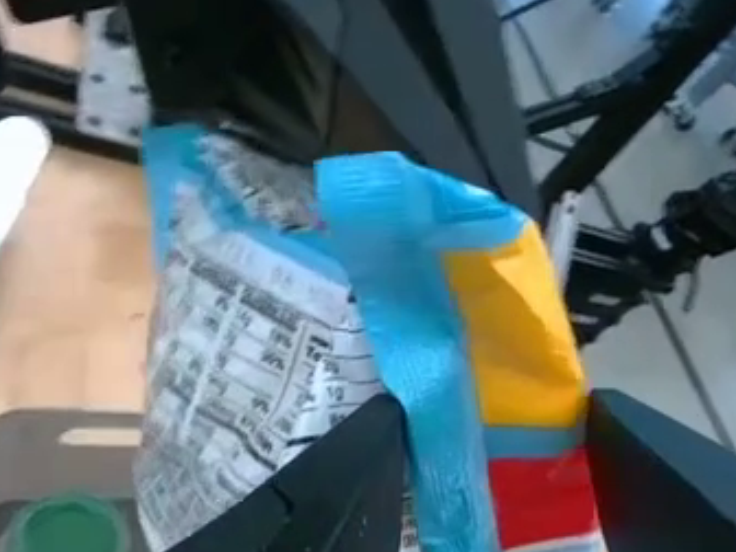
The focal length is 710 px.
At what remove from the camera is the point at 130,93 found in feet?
1.963

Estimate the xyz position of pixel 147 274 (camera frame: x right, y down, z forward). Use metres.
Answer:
(-0.157, 0.000, 0.524)

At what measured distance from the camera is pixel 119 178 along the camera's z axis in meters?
0.569

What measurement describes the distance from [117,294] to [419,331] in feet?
1.433

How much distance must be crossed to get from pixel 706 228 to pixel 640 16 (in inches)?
165.64

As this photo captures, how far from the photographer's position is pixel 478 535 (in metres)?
0.104

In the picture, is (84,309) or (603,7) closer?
(84,309)

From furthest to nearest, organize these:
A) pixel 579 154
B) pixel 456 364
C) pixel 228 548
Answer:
pixel 579 154, pixel 456 364, pixel 228 548

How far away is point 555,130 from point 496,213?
64.9 centimetres

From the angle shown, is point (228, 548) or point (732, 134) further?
point (732, 134)

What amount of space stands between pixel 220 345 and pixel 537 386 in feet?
0.193

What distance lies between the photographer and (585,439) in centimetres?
10.4

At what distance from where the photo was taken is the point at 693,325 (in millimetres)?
2675

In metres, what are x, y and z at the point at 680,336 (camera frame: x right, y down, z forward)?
(1.170, 0.226, 2.569)

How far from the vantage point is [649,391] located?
7.424 feet

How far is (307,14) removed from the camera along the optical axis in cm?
10.6

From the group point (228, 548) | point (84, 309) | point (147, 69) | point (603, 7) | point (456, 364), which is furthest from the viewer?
point (603, 7)

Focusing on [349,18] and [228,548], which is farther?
[349,18]

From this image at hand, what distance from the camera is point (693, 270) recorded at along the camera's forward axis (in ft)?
2.870

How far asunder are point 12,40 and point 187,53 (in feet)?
1.768

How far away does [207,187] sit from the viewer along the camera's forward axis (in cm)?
14.4

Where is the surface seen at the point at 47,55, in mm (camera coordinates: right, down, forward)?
(-257, -177, 594)

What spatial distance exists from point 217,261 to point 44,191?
1.454 ft
